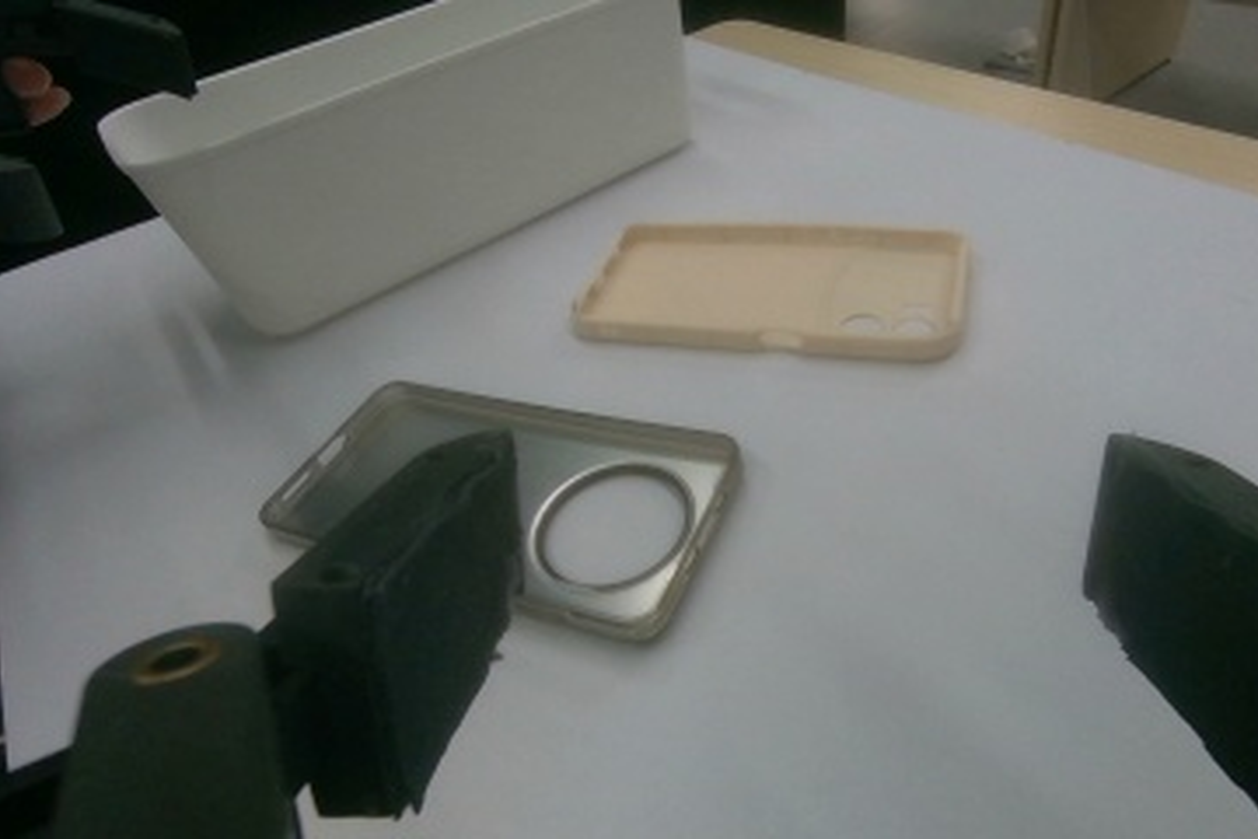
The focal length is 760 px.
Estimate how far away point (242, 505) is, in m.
0.290
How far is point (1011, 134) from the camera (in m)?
0.419
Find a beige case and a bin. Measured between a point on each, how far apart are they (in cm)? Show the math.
Beige case: pixel (777, 291), depth ≈ 34.0 cm
Bin: pixel (417, 148), depth ≈ 35.3 cm
Difference in the image plane ≈ 18.1 cm
Depth difference = 35.3 - 34.0 = 1.3 cm
Distance = sqrt(difference in the image plane^2 + depth difference^2) = sqrt(18.1^2 + 1.3^2) = 18.1 cm
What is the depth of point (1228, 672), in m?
0.074
